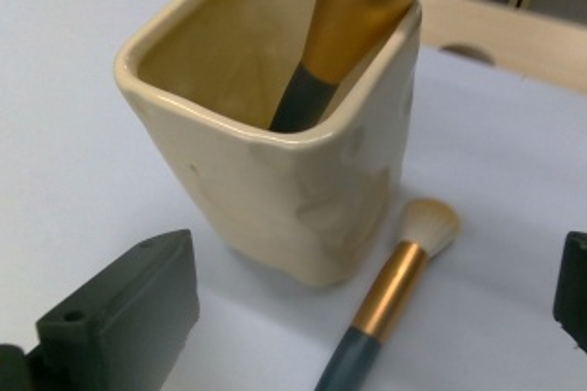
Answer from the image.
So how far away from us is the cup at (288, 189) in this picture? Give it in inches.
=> 4.7 in
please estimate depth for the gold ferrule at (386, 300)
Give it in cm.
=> 17.4 cm
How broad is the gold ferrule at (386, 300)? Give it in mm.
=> 16 mm
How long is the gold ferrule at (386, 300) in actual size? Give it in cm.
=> 4.5 cm
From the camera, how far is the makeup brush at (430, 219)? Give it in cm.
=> 18.5 cm
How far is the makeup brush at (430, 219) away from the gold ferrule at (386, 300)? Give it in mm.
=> 43 mm
